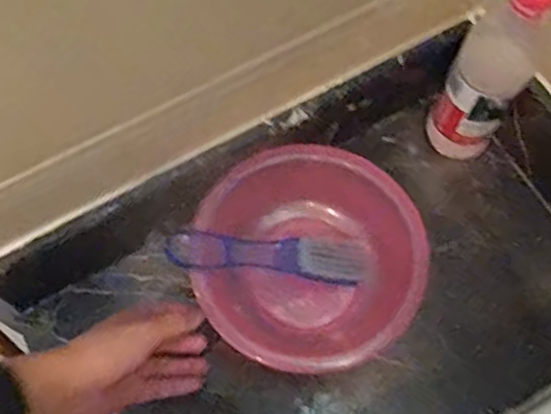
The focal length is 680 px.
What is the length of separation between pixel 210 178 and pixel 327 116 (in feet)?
0.407

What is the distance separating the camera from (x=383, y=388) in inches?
23.65

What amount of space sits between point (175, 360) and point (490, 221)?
0.336 metres

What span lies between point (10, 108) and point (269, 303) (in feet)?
0.971

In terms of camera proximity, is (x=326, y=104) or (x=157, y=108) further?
(x=326, y=104)

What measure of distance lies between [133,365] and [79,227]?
14.2 cm

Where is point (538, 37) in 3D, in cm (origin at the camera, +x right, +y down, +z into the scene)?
(21.6, -13.9, 56.0)

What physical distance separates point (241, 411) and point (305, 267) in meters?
0.137

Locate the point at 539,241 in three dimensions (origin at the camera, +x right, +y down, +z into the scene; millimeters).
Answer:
(256, 33, 663)

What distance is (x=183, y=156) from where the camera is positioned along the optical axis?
1.875 ft

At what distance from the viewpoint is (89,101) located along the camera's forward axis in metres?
0.453

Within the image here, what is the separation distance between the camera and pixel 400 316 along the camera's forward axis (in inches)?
21.99

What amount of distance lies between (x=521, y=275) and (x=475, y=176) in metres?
0.105

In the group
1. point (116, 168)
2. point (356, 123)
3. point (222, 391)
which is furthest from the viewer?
point (356, 123)

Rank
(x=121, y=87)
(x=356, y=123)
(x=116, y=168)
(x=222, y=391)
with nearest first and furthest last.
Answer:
(x=121, y=87)
(x=116, y=168)
(x=222, y=391)
(x=356, y=123)

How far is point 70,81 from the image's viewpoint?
421 millimetres

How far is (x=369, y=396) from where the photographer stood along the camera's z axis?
0.599 m

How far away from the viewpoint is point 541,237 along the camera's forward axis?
0.663 meters

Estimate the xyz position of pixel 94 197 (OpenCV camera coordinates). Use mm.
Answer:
(-149, -8, 555)

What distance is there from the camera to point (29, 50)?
1.228 feet

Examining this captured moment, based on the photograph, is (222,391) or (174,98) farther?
(222,391)

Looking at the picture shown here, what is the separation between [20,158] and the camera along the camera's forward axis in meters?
0.468

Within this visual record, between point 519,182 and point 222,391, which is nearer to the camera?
point 222,391
